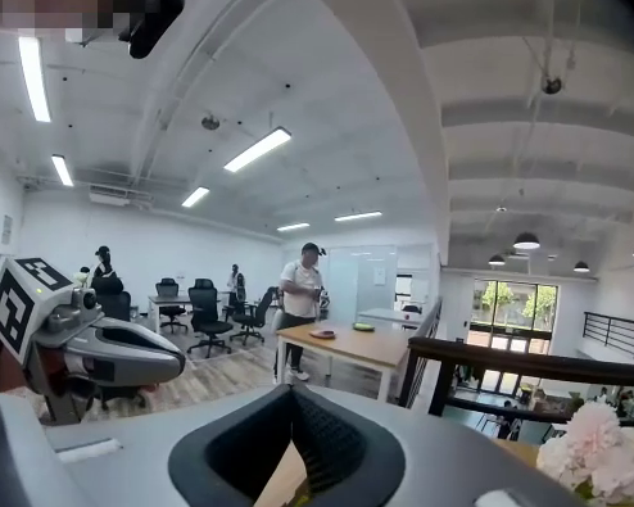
Is it the case that the surface at (x=225, y=281) is closer to the camera than the surface at (x=344, y=161)?
a: No
b: Yes
Answer: a
Can you see whether the surface at (x=136, y=226) or the surface at (x=439, y=220) is farther from the camera?
a: the surface at (x=439, y=220)
b: the surface at (x=136, y=226)
Answer: b
Estimate how far from the lens the surface at (x=254, y=385) is.
a: 3.2 ft
b: 5.9 ft
Answer: b
In terms of distance to the camera, which is greater: the surface at (x=439, y=247) or the surface at (x=422, y=193)?
a: the surface at (x=439, y=247)
b: the surface at (x=422, y=193)
Answer: b
How far is the surface at (x=422, y=193) away from the surface at (x=439, y=220)?
a: 16.4 ft
b: 9.0 ft
Answer: b
what is distance between the surface at (x=225, y=281) and the surface at (x=344, y=161)
a: 8.1 ft
b: 15.0 ft
Answer: b
